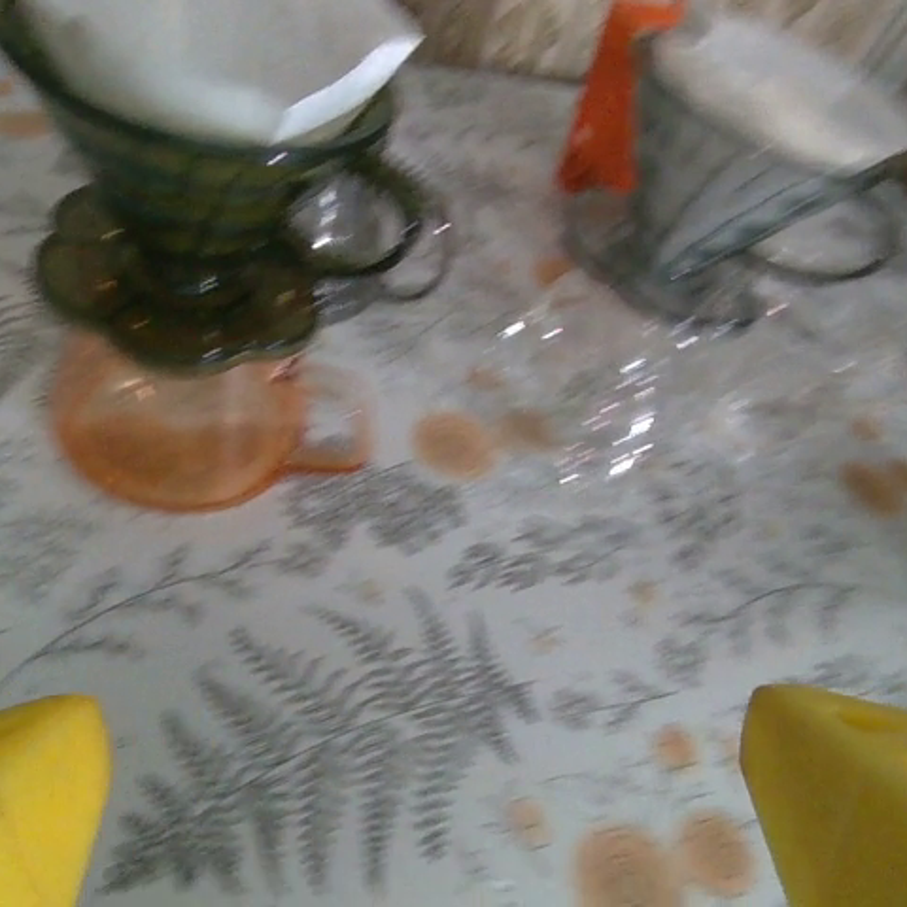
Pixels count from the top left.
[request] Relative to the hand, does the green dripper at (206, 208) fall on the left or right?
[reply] Left.
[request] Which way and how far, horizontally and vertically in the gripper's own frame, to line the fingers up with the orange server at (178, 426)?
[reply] Left 10.3 centimeters, down 5.6 centimeters.
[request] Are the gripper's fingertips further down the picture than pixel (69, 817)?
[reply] No.
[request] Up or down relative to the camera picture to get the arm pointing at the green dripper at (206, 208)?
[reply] Up.
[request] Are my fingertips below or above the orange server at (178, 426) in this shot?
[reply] Below.
